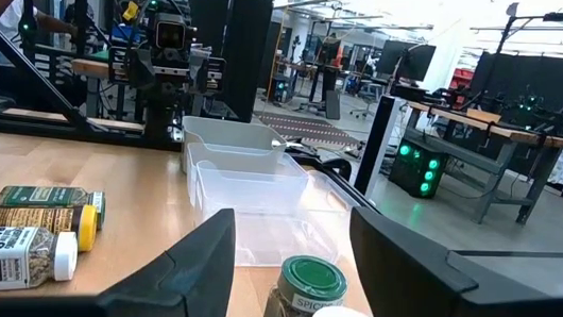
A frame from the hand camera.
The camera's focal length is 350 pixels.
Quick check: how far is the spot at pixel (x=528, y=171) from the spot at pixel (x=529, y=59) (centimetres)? 112
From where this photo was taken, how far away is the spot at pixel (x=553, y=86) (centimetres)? 295
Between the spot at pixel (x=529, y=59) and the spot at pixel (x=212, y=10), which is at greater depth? spot at pixel (x=212, y=10)
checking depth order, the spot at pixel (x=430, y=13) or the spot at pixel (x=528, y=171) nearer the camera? spot at pixel (x=528, y=171)
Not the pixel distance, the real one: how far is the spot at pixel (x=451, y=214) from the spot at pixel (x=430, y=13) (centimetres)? 280
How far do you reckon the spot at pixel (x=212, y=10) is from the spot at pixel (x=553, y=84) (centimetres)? 346
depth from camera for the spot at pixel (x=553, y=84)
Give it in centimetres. 295
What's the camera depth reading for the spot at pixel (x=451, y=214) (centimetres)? 338
